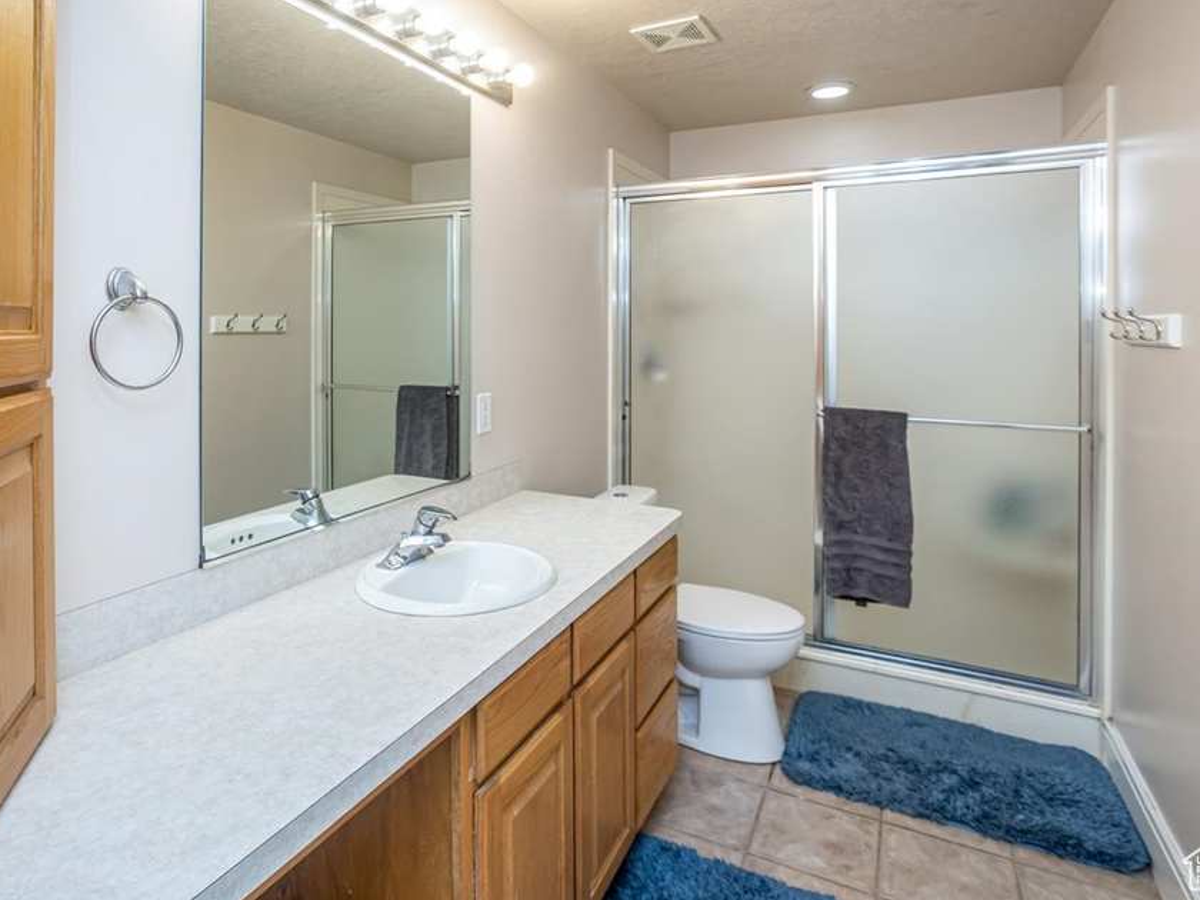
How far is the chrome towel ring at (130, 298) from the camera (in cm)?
120.1
